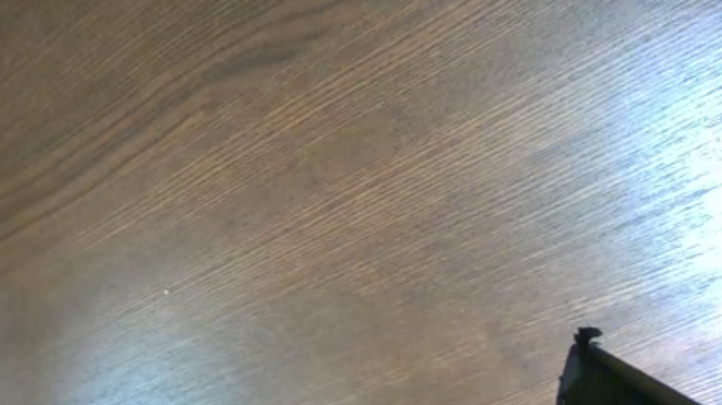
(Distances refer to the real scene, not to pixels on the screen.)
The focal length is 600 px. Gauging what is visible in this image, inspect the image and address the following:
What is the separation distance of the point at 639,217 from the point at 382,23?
5.87 inches

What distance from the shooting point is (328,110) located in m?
0.278

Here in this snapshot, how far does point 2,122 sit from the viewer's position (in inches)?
11.12

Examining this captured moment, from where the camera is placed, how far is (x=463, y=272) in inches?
12.39

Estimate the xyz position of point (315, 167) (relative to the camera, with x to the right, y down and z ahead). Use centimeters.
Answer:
(-2.3, -1.7, 29.1)

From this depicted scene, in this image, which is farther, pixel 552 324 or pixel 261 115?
pixel 552 324

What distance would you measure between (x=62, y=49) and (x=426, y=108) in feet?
0.573

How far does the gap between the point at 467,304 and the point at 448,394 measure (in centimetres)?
6.0

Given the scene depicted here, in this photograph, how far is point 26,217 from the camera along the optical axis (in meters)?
0.306

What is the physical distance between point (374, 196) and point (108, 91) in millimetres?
140

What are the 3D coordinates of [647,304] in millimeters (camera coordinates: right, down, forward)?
(136, 48, 320)

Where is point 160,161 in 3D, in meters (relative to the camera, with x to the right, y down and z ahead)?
(-0.101, -0.020, 0.290)

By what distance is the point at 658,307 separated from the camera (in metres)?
0.321

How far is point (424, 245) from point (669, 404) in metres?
0.227

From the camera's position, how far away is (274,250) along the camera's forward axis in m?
0.312

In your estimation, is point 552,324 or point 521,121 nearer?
point 521,121

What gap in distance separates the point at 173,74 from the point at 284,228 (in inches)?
3.72

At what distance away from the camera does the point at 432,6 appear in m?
0.257

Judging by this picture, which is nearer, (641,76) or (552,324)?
(641,76)

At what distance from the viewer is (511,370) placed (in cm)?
34.0

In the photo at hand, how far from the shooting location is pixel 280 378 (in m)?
0.348
